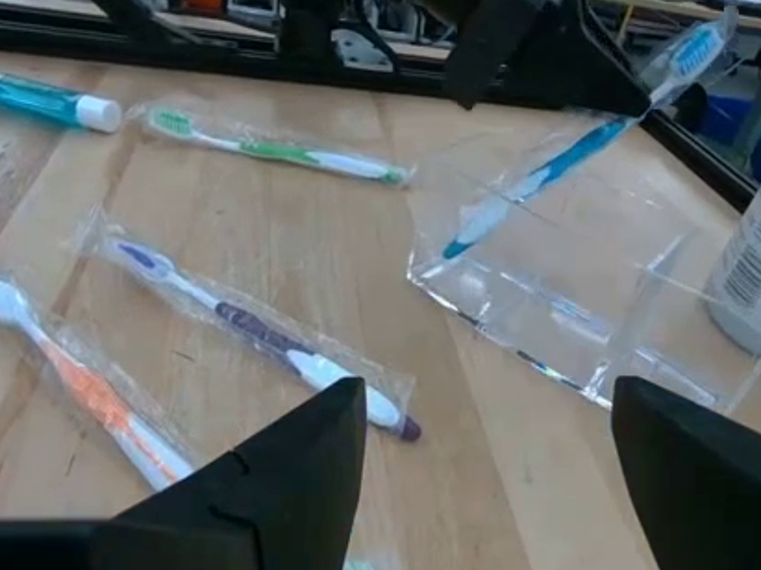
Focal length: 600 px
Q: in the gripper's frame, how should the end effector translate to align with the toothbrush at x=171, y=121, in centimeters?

left by 21.1 cm, up by 2.2 cm

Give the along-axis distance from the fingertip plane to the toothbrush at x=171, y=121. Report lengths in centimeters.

approx. 38.1 cm

